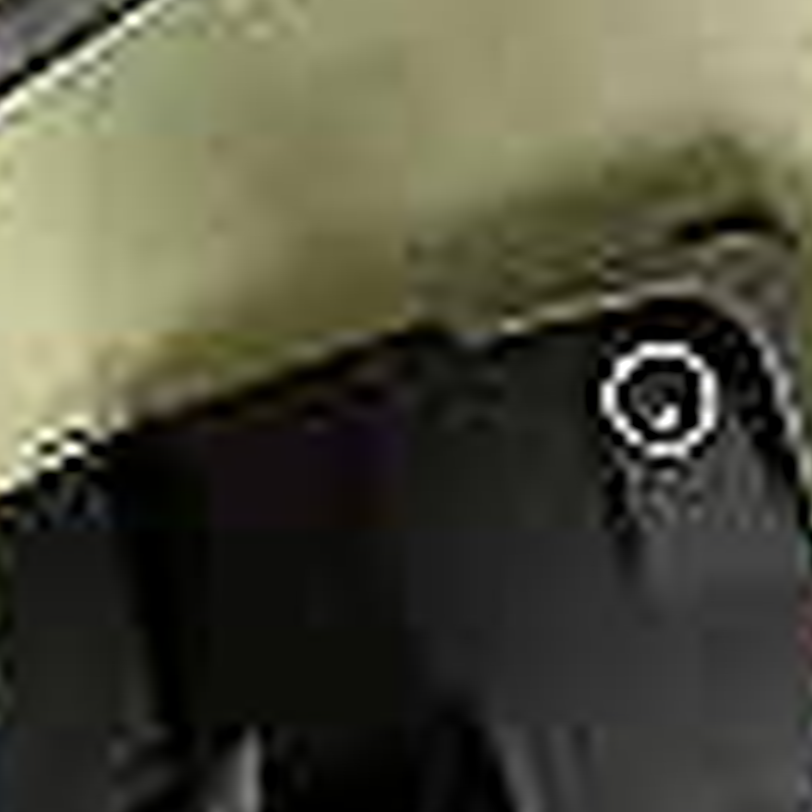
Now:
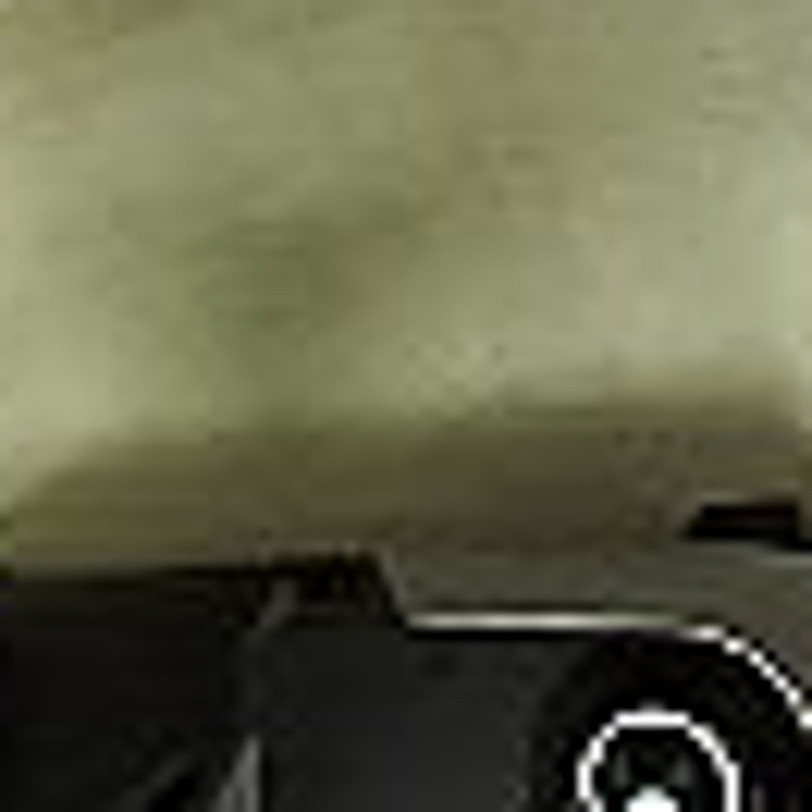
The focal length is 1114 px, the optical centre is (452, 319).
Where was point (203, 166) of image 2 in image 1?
[217, 60]
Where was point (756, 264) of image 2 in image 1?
[686, 26]
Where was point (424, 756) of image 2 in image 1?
[502, 423]
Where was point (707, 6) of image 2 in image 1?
out of view
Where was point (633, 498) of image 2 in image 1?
[630, 239]
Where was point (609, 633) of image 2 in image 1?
[611, 311]
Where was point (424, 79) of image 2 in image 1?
out of view
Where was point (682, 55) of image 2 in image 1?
out of view
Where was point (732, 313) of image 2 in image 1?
[675, 71]
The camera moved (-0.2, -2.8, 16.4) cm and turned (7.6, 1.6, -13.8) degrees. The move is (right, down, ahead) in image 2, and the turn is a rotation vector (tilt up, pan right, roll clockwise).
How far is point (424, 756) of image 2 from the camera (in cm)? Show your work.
In image 1: (502, 423)
Lens distortion: small
Without the rotation = (502, 423) rotated by (-7.6, -1.6, 13.8) degrees = (427, 579)
Disparity in y = 579 - 756 = -177 px
Pixels from centre = 579 - 319 = 260 px
Depth = (focal length * move down - pixels from centre * move ahead) / disparity = (1114 * (-2.8) - 260 * 16.4) / (-177) = (-3119.2 - 4264) / (-177) = -7383.2 / (-177) = 41.7 cm
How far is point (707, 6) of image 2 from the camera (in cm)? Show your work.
In image 1: out of view, so can't triangulate
Estimated depth ≈ 70.0 cm
